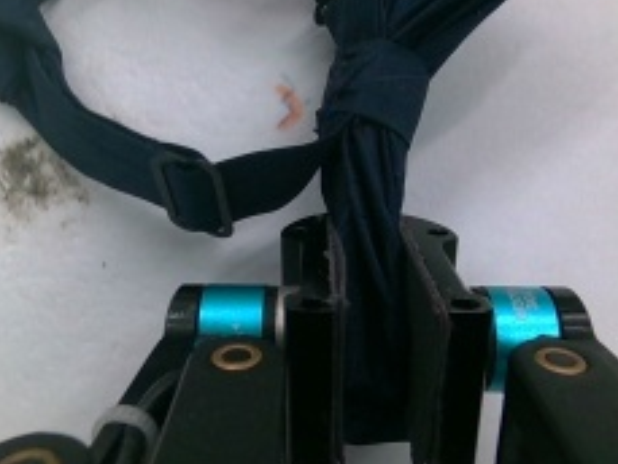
Not the pixel distance, the real one: how far is point (x=373, y=419) from point (x=543, y=241)? Use m. Round it. Reply in plain English. Answer: Estimated: 0.06m.
For point (x=500, y=206) and point (x=238, y=171), which is farther from the camera? Reply in plain English. Answer: Looks like point (x=500, y=206).
what depth is point (x=357, y=260) at
Use m. Round it. Reply in plain English. Answer: Point (x=357, y=260) sits about 0.09m away.
How far is point (x=357, y=260) from point (x=238, y=171)? Use m. Round it. Reply in plain English. Answer: They're about 0.02m apart.
